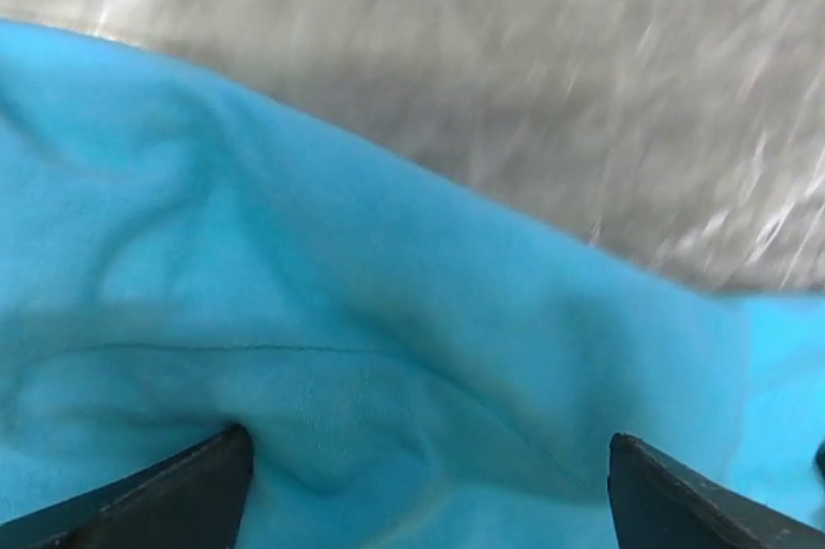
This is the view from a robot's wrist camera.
Operator: Is the target, the cloth at 171,259, left or right of where the fingers are?
Robot: Left.
